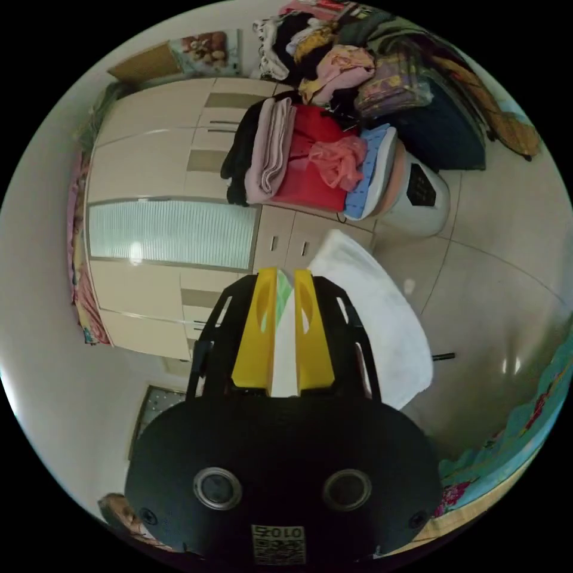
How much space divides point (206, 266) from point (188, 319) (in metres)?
0.533

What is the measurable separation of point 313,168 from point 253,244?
67.2 cm

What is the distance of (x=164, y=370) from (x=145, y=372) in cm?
45.5

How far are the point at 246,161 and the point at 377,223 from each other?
1.126 metres

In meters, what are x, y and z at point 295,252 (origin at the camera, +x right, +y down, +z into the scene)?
(0.041, -0.312, 1.244)

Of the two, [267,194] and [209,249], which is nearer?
[267,194]

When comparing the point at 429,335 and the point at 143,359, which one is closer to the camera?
the point at 429,335

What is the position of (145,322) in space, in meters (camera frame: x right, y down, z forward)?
(-1.363, 0.266, 1.253)

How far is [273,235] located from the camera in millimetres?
1152

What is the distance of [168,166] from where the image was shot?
0.791m

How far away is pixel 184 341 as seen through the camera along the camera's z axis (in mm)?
1446

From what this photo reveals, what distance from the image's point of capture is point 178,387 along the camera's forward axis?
2.481m

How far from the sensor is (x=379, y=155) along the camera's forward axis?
49.6 cm

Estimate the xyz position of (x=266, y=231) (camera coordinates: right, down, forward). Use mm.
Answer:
(-162, -437, 1131)

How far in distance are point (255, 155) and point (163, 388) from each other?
3714 millimetres

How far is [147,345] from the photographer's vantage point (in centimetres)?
137.3

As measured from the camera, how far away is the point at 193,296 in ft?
4.134

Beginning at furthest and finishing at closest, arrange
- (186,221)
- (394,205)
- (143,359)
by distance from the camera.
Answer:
(143,359) → (186,221) → (394,205)

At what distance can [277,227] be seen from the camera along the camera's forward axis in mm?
1131

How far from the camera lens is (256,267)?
125.5 cm

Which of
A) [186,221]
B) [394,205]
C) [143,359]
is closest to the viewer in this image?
[394,205]

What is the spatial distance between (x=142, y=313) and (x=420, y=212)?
222.1 cm

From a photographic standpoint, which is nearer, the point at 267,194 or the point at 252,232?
the point at 267,194
